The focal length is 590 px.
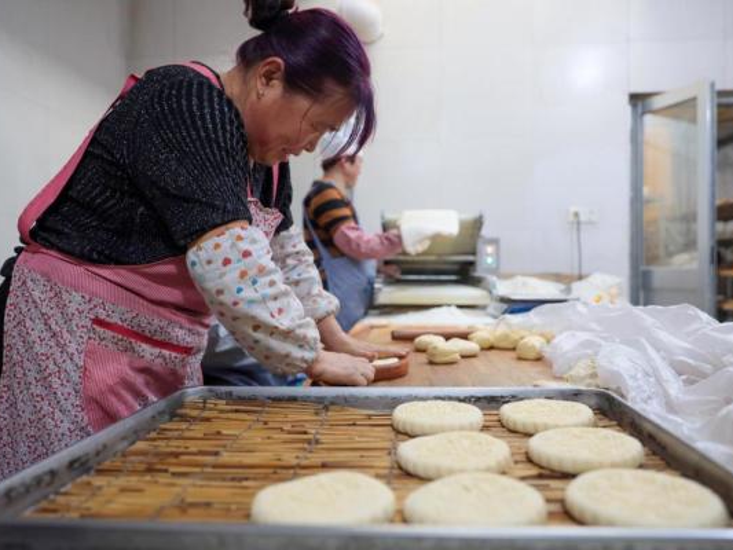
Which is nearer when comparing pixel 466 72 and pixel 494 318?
pixel 494 318

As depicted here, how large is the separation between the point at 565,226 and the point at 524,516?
3826 millimetres

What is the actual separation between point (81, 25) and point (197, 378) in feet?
11.0

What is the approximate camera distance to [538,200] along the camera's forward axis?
420cm

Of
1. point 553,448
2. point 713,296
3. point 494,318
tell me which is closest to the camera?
point 553,448

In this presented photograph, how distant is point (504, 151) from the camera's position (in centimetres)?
422

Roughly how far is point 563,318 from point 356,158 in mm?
1634

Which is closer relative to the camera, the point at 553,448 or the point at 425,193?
the point at 553,448

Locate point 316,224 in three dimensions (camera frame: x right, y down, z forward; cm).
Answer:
(-24, -24, 284)

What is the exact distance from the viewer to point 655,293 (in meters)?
4.13

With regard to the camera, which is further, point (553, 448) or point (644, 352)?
point (644, 352)

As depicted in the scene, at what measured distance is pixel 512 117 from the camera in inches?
165

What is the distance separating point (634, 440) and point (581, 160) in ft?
12.1

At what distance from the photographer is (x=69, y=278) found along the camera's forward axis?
1.16 metres

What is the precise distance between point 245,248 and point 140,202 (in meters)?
0.27

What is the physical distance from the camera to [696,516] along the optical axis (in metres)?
0.60

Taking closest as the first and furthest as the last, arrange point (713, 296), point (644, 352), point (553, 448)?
1. point (553, 448)
2. point (644, 352)
3. point (713, 296)

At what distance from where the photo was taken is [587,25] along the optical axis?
4121mm

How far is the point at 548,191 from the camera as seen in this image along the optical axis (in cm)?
420

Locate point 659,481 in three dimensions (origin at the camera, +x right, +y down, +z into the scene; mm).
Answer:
(350, 248, 696)

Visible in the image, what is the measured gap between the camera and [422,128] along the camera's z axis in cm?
426

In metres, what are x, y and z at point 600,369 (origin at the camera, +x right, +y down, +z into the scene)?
(0.48, 0.19, 1.20)

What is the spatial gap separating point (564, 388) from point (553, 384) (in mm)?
160
